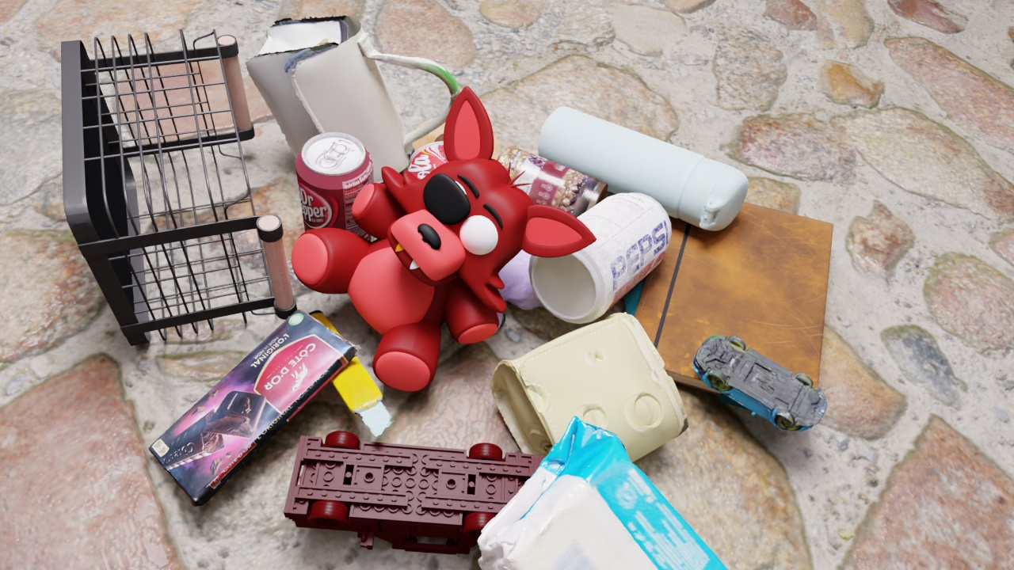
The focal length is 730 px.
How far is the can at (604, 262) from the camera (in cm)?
63.7
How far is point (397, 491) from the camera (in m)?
0.478
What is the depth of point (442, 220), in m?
0.509
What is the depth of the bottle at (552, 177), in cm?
71.9
